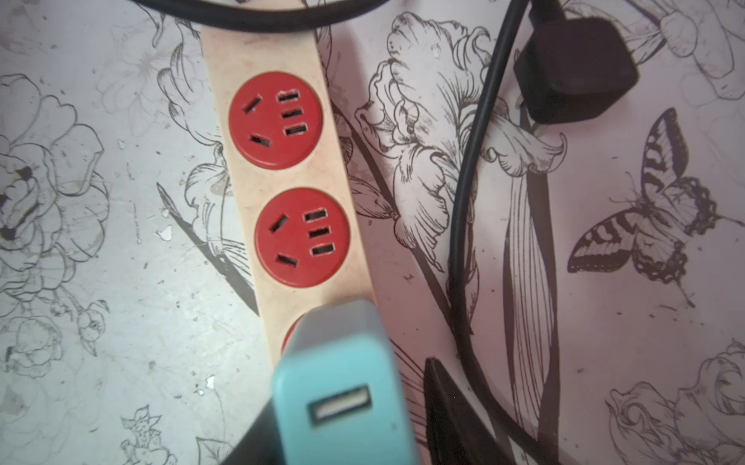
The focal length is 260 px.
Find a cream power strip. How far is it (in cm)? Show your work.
Position in the image: (259, 49)
Opposite edges: (235, 198), (346, 173)
Apparent span = √((346 - 235)² + (198 - 173)²) = 114 px
Real span ≈ 4.5 cm
Depth = focal length × real span / apparent span = 260 × 4.5 / 114 = 10.3 cm
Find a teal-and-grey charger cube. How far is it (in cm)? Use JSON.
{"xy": [342, 363], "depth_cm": 5.8}
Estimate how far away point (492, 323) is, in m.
0.133
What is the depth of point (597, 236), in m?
0.136
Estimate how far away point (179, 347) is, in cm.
12.9
